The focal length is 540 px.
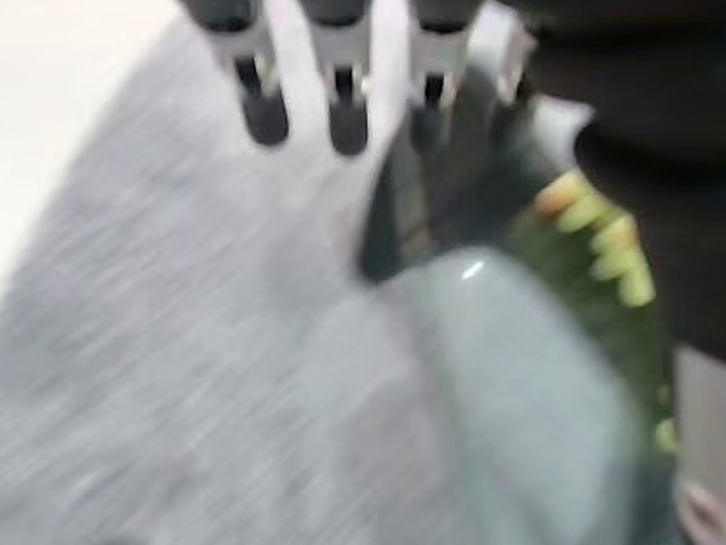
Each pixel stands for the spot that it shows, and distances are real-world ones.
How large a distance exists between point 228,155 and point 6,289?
315 mm

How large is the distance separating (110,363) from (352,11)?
0.611 metres

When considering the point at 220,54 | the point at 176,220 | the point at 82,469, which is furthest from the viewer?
the point at 176,220

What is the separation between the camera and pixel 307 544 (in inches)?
23.72

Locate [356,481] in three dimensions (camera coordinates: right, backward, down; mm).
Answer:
(-8, -645, 246)

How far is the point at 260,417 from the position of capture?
0.645m

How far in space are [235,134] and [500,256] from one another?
19.59 inches

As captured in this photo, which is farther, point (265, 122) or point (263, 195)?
point (263, 195)

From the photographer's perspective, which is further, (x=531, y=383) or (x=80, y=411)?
(x=531, y=383)

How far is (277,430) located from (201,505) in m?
0.109

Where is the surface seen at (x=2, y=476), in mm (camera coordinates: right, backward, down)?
(-350, -553, 199)

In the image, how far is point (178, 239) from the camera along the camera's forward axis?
70.8cm

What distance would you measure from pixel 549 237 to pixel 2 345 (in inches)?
22.37

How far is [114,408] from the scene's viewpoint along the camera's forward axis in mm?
607

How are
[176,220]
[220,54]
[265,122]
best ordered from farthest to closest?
[176,220] > [265,122] > [220,54]

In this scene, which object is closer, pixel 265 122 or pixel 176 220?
pixel 265 122

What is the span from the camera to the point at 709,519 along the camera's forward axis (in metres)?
0.150

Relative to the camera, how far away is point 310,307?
2.364ft

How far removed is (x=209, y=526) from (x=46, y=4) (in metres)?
0.737

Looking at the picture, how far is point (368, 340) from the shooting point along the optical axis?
28.55 inches

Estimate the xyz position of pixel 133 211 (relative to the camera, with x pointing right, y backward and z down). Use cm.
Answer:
(-28.9, -70.6, -7.7)

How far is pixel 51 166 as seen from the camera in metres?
0.701

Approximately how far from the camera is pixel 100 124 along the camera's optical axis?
0.744 metres
